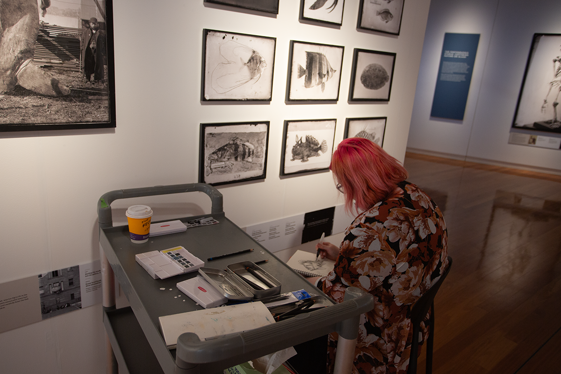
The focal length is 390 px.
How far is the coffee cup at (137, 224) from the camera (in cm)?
160.5
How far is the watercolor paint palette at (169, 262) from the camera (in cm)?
146.1
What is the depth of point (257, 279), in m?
1.462
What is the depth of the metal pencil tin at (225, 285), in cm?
136.6
